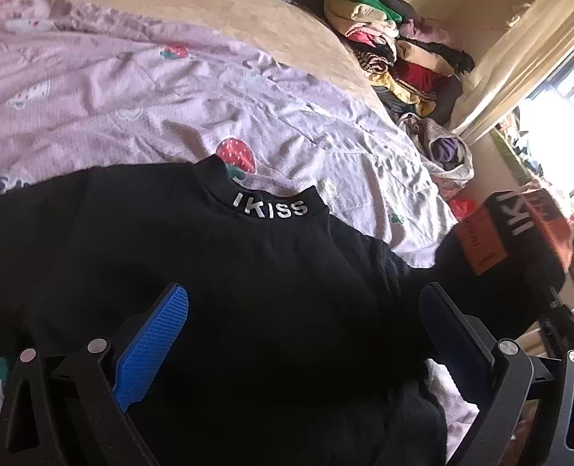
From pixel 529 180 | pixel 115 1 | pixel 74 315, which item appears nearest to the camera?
pixel 74 315

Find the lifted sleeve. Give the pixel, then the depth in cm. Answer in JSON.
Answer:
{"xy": [506, 257], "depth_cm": 15.5}

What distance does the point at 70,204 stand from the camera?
0.607 ft

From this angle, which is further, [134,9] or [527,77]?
[527,77]

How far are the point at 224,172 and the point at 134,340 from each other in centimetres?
22.9

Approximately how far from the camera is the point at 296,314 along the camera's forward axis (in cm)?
25.8

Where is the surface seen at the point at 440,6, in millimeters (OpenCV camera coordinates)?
(1318, -1946, 1611)

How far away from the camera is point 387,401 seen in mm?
244

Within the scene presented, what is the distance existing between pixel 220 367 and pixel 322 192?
27.1cm

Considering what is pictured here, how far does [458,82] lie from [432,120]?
1.304 feet

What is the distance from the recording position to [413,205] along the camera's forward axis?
53.5 centimetres

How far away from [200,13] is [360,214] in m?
0.692

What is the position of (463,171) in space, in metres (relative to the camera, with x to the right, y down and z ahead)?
(1.000, -0.334, 1.365)

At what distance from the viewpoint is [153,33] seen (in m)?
0.353

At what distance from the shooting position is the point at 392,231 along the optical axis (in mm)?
433

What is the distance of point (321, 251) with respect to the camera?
31.8cm

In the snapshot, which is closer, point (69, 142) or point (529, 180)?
point (69, 142)

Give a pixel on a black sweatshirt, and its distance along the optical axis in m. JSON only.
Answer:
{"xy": [219, 285], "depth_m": 0.229}

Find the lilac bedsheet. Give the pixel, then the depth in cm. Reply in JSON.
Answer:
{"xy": [117, 100], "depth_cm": 27.6}

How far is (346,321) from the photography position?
0.286 meters
